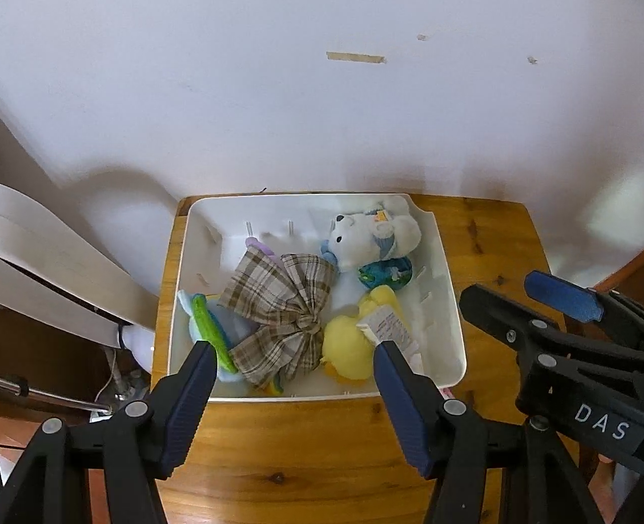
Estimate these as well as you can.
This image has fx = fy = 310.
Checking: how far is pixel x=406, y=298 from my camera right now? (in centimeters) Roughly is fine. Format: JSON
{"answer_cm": 37}

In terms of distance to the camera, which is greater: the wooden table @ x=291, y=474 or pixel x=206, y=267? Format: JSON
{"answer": "pixel x=206, y=267"}

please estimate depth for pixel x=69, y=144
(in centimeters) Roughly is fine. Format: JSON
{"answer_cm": 31}

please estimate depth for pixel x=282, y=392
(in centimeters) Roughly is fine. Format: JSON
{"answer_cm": 32}

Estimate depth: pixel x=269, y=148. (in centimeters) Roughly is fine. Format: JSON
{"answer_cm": 39}

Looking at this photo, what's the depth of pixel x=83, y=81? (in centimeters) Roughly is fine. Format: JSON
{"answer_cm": 24}

